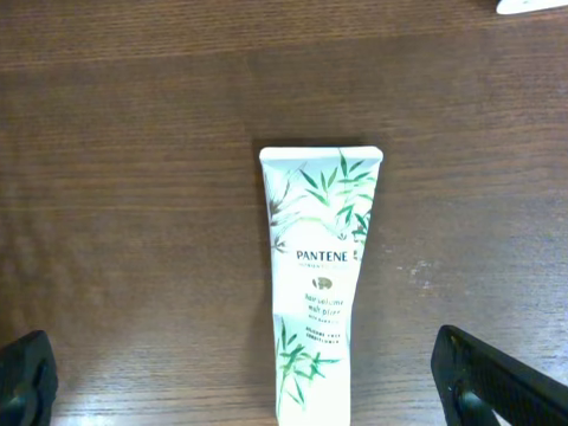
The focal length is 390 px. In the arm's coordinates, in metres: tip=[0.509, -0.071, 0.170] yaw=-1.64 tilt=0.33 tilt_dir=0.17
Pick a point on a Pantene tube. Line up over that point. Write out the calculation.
Pantene tube: at (320, 179)
Where the gripper would land: (265, 227)
Gap right in the image ~ 0.035 m
Gap up in the image ~ 0.035 m
Image right, in the arm's axes = (cos(yaw), sin(yaw)) = (cos(-1.64), sin(-1.64)) = (-0.069, -0.998)
Image up, in the arm's axes = (-sin(yaw), cos(yaw)) = (0.998, -0.069)
Move = gap right * image right + gap up * image up = 0.035 * (-0.069, -0.998) + 0.035 * (0.998, -0.069) = (0.033, -0.037) m
New position = tip + move = (0.509, -0.071) + (0.033, -0.037) = (0.542, -0.108) m
Distance to move = sqrt(0.033**2 + (-0.037)**2) = 0.050 m
Lined up to begin with (within 0.02 m)? 0.050 >= 0.02, so no
